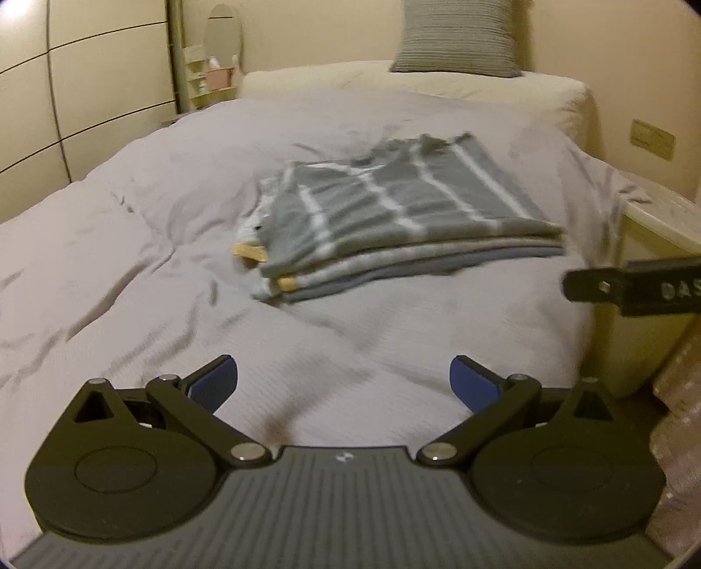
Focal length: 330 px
[request] What's the depth of the surface at (360, 72) in this frame (centimeters)? Format: JSON
[reply] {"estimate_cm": 97.1}
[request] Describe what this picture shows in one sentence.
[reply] A black gripper with two open fingers faces a bed with a pale grey sheet, on which lies a folded pile of grey and white striped fabric, with a pillow at the far end and cream panels on the left.
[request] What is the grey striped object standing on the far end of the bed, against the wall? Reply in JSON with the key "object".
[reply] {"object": "pillow"}
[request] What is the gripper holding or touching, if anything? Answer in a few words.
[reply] Nothing, it looks empty.
[request] Is the spot near (249, 253) out past 59 centimetres from the camera? Format: JSON
[reply] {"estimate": false}
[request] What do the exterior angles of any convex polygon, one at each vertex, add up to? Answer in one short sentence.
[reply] They add up to 360 degrees.
